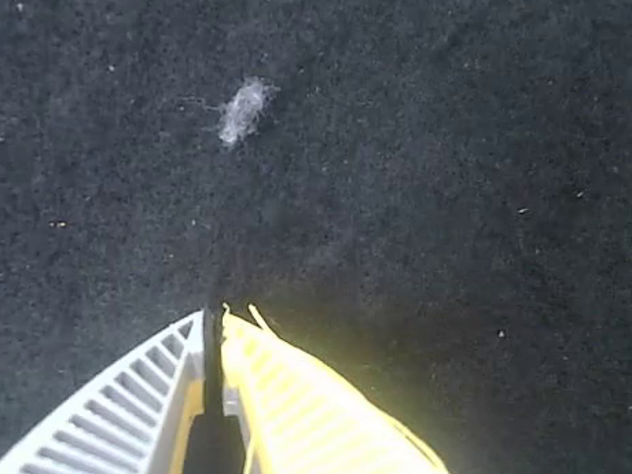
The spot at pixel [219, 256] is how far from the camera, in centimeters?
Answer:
14.2 cm.
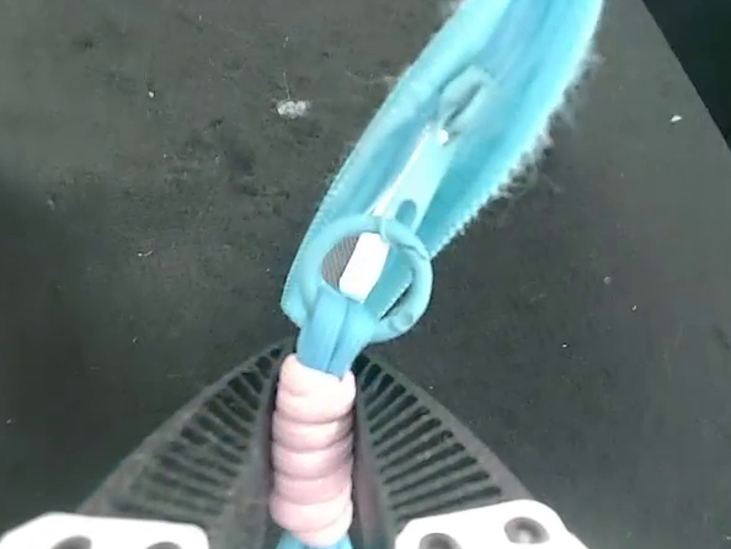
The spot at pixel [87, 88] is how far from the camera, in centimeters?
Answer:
21.6 cm.
